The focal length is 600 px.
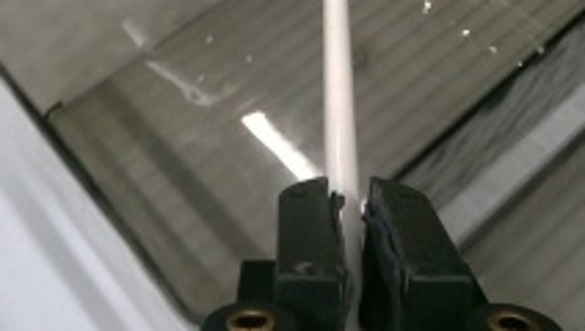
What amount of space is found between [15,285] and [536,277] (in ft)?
0.659

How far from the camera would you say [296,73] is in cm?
27.3

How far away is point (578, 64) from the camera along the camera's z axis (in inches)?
8.86

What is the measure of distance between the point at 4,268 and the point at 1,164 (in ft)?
0.162

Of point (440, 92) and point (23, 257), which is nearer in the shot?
point (23, 257)

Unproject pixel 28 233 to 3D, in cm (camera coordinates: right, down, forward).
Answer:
(-10.8, 2.8, 24.2)

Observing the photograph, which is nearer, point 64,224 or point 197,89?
point 64,224

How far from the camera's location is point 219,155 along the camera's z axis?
0.255 metres

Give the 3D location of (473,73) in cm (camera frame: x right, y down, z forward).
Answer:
(8.0, -4.1, 26.9)

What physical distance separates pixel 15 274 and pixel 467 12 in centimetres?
23.1

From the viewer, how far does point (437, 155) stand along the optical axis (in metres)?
0.172

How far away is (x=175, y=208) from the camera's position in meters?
0.245

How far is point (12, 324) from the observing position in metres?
0.225

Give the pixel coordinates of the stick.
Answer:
[332,17]

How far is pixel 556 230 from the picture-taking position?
0.233 meters

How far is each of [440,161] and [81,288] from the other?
144 millimetres

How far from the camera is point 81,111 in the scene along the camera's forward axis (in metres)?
0.270

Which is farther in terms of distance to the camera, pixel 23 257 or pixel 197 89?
pixel 197 89
